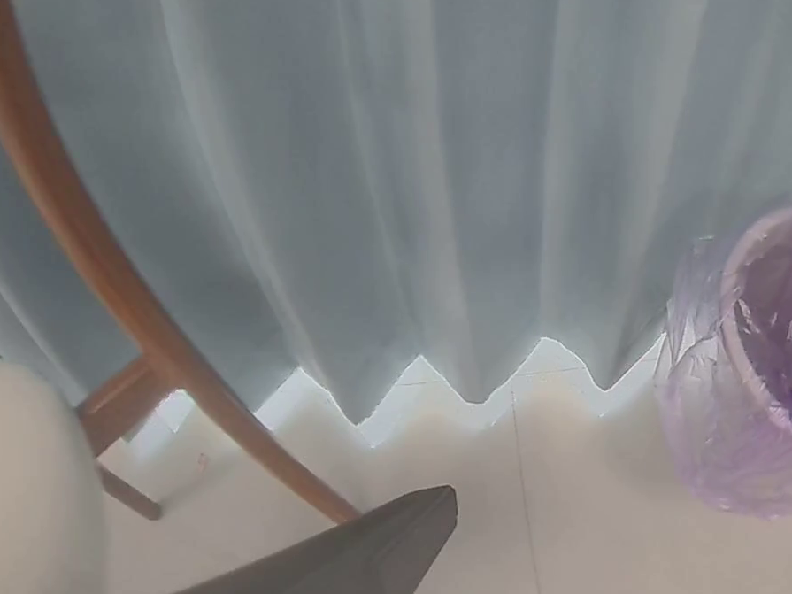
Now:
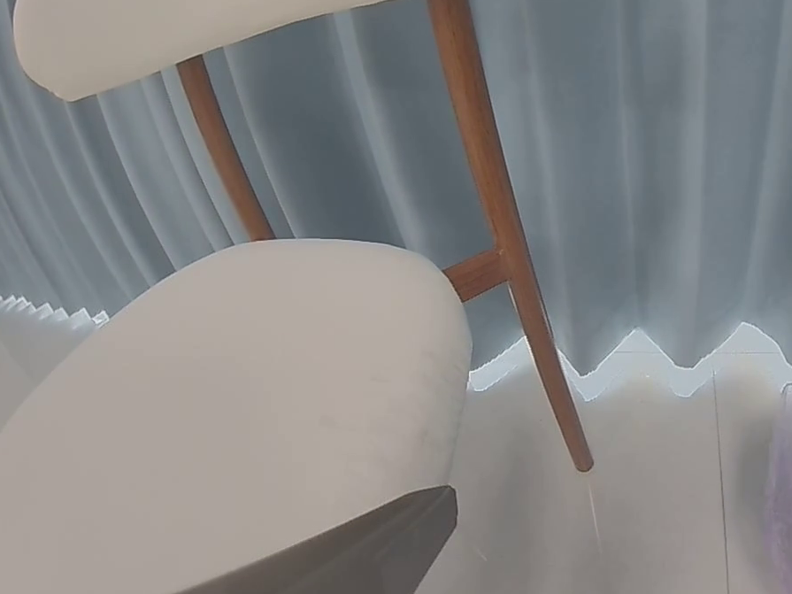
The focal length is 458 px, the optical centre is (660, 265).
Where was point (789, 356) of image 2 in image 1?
[597, 375]
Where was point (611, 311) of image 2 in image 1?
[379, 343]
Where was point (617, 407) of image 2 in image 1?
[403, 454]
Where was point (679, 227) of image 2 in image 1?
[432, 250]
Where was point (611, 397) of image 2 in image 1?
[396, 441]
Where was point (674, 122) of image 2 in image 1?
[406, 118]
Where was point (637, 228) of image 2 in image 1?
[394, 244]
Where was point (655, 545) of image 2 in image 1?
out of view
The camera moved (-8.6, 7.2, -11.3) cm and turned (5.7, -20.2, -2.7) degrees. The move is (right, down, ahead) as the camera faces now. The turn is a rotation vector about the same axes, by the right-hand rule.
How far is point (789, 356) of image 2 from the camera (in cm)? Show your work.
In image 1: (597, 375)
Lens distortion: small
Corrected for the turn = (597, 375) rotated by (-5.7, 20.2, 2.7) degrees = (755, 427)
Parallax in y = 427 - 356 = 71 px
Pixels from centre = 427 - 265 = 162 px
Depth = (focal length × move down - pixels from centre × move ahead) / parallax = (458 × 7.2 - 162 × (-11.3)) / 71 = (3297.6 - (-1830.6)) / 71 = 5128.2 / 71 = 72.2 cm
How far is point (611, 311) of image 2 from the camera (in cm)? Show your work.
In image 1: (379, 343)
Lens distortion: too large to triangulate
Depth ≈ 71.8 cm
